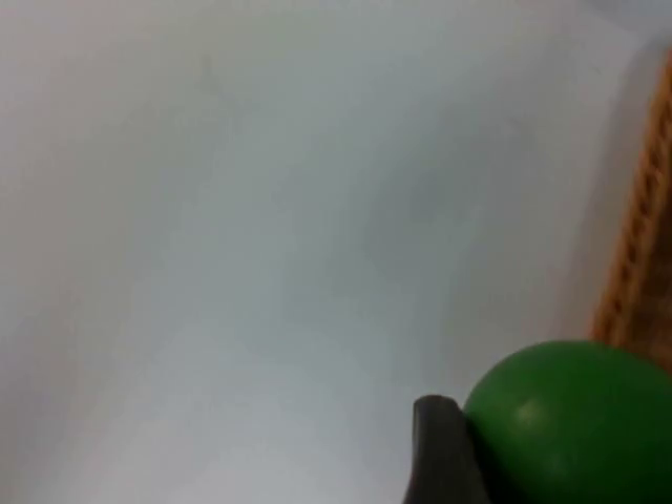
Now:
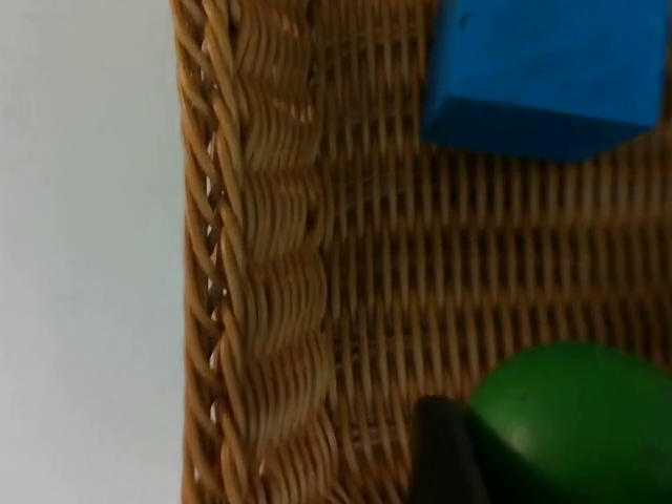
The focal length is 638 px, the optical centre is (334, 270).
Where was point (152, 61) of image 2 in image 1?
[562, 223]
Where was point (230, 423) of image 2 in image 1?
hidden
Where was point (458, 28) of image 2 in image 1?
out of view
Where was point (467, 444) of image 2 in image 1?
on the gripper
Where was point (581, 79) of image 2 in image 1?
out of view
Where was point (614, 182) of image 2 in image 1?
out of view
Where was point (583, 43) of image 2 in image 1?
out of view
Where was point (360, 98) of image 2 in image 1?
out of view
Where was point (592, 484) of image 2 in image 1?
on the gripper
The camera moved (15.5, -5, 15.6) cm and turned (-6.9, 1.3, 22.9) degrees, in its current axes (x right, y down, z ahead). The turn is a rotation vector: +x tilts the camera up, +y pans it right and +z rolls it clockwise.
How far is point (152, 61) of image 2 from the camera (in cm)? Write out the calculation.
Same point in image 1: (562, 223)
Lens distortion: small
Without the rotation = (562, 223) rotated by (6.9, -1.3, -22.9) degrees = (499, 63)
Parallax in x = 499 - 152 = 347 px
Pixels from centre = 499 - 334 = 165 px
Depth = (focal length * move right - pixels from centre * move ahead) / parallax = (638 * 15.5 - 165 * 15.6) / 347 = (9889 - 2574) / 347 = 7315 / 347 = 21.1 cm
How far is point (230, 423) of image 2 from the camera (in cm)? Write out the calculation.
Same point in image 1: hidden, so can't triangulate
Estimated depth ≈ 14.9 cm
